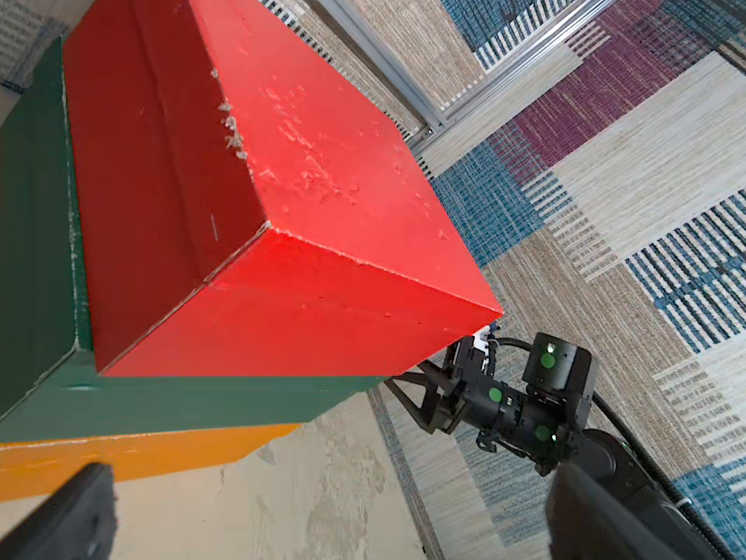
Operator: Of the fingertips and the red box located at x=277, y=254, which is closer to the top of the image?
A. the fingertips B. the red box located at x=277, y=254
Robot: B
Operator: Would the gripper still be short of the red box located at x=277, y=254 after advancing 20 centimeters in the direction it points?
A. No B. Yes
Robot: A
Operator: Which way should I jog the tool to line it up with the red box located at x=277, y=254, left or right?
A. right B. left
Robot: B
